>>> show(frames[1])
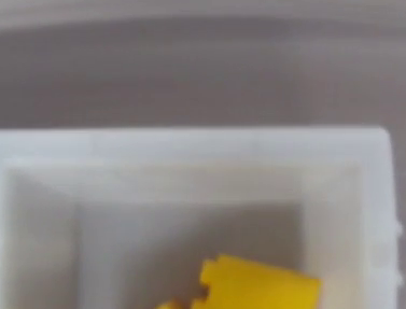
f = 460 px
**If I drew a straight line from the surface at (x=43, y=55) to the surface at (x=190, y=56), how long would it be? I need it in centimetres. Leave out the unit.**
7.4

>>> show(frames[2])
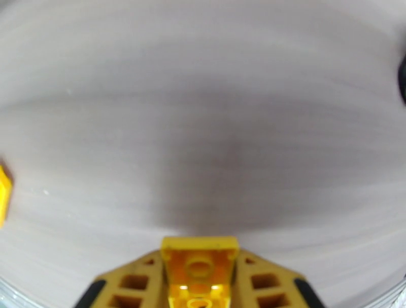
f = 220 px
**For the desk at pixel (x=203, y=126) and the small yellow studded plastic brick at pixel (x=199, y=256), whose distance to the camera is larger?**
desk

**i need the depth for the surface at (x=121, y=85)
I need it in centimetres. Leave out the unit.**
10.2

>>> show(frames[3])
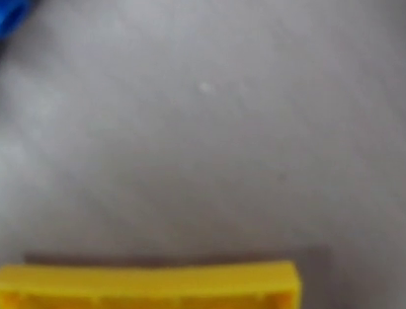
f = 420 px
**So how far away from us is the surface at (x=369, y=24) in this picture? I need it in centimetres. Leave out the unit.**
7.4

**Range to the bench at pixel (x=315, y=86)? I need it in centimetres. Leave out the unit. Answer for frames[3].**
7.7

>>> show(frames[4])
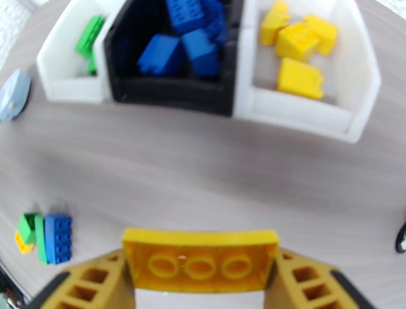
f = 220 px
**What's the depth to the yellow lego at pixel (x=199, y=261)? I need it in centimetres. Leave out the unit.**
7.2

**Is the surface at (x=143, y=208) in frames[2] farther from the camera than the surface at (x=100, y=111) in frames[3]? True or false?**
True

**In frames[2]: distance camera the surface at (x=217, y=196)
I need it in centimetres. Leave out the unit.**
11.4

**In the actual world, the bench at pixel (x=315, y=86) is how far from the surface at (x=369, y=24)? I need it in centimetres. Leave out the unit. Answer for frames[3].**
1.7

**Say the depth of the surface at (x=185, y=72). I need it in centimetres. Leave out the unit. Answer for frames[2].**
10.1

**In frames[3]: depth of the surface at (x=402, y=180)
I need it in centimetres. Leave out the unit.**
8.3

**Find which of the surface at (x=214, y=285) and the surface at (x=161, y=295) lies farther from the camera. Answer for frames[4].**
surface at (x=161, y=295)

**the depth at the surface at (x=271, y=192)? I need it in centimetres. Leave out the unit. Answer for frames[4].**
18.7

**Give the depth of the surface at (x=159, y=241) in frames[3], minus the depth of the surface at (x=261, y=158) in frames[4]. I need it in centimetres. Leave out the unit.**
-10.8

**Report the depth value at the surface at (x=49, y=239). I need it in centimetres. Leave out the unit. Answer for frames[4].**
18.6

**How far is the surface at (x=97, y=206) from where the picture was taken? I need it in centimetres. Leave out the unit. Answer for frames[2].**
11.6

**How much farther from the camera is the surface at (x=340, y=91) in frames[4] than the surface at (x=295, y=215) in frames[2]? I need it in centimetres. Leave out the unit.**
6.2

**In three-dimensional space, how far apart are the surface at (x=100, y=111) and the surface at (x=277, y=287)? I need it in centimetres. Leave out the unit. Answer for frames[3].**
4.8

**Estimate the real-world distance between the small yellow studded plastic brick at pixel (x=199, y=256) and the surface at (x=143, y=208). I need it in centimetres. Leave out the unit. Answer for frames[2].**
5.5

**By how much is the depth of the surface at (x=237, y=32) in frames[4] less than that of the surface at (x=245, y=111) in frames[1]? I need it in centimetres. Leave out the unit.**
7.0

